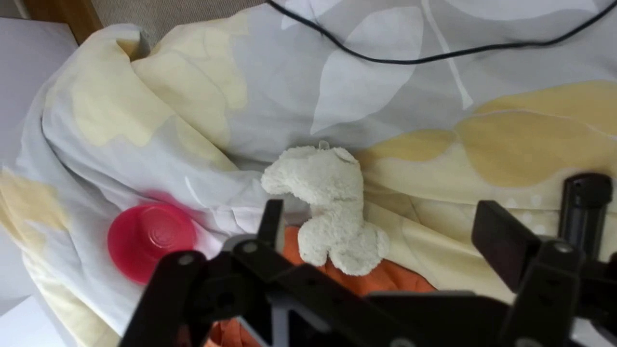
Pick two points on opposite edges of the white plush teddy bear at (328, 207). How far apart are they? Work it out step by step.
Physical span ≈ 17.5 cm
Opposite edges: (296, 147), (364, 274)
Span in the image = √((364 − 296)² + (274 − 147)²) = 144 px
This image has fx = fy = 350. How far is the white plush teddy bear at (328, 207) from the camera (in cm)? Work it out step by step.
Distance = focal length × physical span / span in the image = 350 × 17.5 / 144 = 42.5 cm
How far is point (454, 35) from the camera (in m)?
0.38
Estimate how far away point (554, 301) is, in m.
0.08
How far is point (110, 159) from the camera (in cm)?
47.4
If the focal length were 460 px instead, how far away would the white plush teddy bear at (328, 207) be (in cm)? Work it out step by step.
Distance = focal length × physical span / span in the image = 460 × 17.5 / 144 = 55.9 cm
